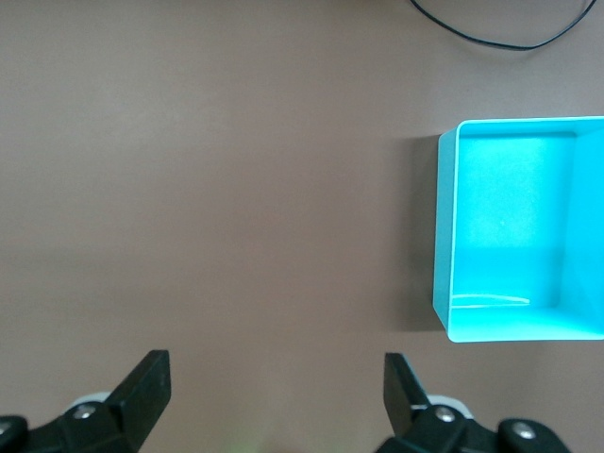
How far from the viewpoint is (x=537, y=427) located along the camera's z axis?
9.5cm

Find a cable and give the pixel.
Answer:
(479,41)

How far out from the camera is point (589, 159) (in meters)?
0.57

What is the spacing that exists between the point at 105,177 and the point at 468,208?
0.61m

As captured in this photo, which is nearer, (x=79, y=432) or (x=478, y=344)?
(x=79, y=432)

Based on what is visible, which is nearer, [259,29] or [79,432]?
[79,432]

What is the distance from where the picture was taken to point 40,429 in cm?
10.7

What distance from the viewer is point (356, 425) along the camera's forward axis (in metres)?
0.68

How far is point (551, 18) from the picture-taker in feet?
1.83

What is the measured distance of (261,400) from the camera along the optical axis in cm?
67.4

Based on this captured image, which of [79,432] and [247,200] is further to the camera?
[247,200]

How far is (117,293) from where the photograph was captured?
642mm

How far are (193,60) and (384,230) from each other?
0.41 m

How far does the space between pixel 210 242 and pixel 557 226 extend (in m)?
0.59

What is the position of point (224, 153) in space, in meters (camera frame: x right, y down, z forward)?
(-0.131, -0.122, 0.598)

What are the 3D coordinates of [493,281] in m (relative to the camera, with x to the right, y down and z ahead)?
(0.327, 0.093, 0.628)

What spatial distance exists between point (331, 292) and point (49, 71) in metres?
0.59

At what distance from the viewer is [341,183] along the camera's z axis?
1.982ft
